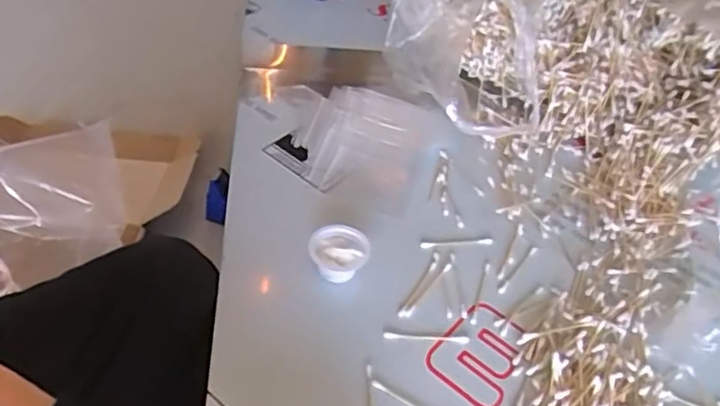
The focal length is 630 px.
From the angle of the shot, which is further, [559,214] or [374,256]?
[559,214]

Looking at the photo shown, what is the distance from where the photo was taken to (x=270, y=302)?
0.56 m

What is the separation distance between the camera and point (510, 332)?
550 millimetres

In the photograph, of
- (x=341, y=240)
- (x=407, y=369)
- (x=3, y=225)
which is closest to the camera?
(x=407, y=369)

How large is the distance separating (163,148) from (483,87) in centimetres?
80.1

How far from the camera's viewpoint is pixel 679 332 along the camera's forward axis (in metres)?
0.55

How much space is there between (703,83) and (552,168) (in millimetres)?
171

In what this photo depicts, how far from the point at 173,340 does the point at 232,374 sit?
0.07m

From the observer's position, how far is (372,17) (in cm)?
93.7

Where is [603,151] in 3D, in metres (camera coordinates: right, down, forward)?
(0.279, -0.059, 0.722)

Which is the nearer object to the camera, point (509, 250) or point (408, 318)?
point (408, 318)

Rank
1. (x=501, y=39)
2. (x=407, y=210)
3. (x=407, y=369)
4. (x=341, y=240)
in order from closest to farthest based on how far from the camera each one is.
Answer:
(x=407, y=369) → (x=341, y=240) → (x=407, y=210) → (x=501, y=39)

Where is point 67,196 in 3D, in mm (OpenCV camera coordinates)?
(-490, -11, 1059)

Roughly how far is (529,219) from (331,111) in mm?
252

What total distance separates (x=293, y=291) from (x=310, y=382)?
9.1cm

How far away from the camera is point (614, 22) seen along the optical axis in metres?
0.70

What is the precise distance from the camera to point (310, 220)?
0.62 m

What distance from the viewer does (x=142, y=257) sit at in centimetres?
54.6

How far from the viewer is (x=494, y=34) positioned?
0.73 metres

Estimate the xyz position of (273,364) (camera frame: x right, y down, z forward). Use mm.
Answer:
(-71, 131, 514)

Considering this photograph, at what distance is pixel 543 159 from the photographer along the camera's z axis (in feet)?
2.38

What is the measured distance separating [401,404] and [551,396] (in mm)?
118

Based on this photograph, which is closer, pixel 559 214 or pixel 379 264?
pixel 379 264
